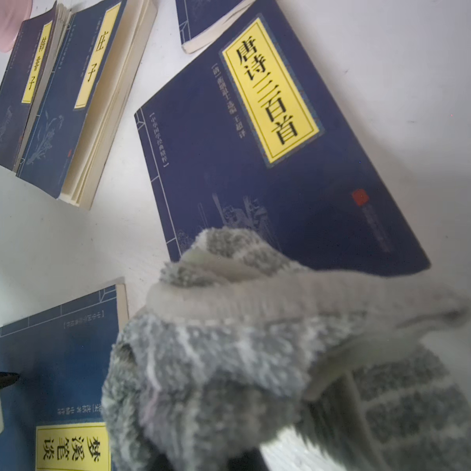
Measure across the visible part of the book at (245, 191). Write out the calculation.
True size ≈ 13.0 cm
Edge pixels: (165, 239), (350, 129)
Apparent size = √((350 - 165)² + (239 - 129)²) = 215 px
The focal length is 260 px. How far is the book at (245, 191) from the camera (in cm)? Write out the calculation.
Depth = focal length · true size / apparent size = 260 · 13.0 / 215 = 15.7 cm
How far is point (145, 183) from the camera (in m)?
0.217
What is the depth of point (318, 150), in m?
0.147
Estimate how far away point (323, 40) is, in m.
0.164
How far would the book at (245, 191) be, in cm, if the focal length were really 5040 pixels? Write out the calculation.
Depth = focal length · true size / apparent size = 5040 · 13.0 / 215 = 304.7 cm
